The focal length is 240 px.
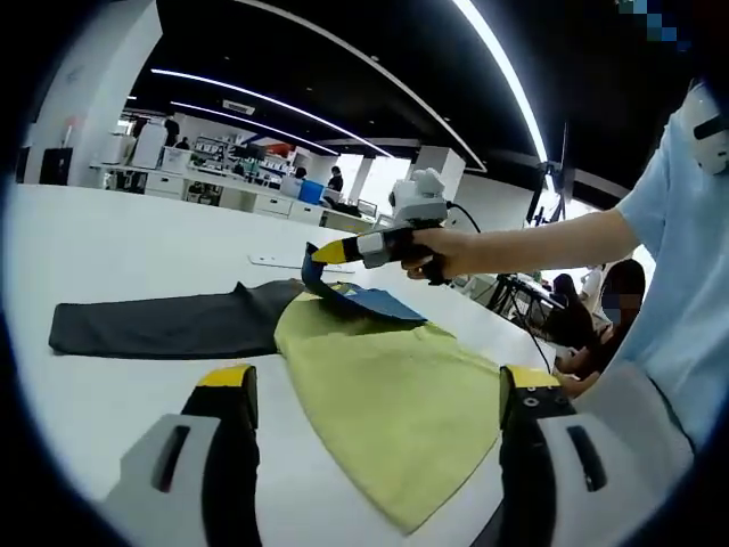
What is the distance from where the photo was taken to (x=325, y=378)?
235 mm

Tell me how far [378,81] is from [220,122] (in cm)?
515.9

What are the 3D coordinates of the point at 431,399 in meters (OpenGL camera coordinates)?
(0.068, -0.164, -0.259)

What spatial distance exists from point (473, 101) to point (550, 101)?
111.9 cm

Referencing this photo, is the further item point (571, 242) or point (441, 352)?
point (441, 352)

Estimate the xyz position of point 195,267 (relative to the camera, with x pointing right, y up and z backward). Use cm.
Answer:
(-32.5, -0.1, -34.2)

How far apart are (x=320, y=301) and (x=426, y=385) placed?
0.23 meters

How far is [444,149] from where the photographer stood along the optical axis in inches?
164.83

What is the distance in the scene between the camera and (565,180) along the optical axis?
808 millimetres

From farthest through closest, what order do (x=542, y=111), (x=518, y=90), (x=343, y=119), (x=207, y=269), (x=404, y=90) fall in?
(x=343, y=119), (x=404, y=90), (x=542, y=111), (x=518, y=90), (x=207, y=269)

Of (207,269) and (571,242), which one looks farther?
(207,269)

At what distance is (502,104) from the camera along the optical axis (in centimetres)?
224.1

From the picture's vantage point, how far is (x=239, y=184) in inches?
93.35

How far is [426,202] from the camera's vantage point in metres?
0.29

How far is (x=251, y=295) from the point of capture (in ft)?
1.06

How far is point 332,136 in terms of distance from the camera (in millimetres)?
5563

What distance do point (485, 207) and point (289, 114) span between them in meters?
5.10

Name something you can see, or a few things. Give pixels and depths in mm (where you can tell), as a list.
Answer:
- dark grey sleeve (160, 325)
- garment (376, 388): 251 mm
- strip (273, 262): 514 mm
- white table (125, 239)
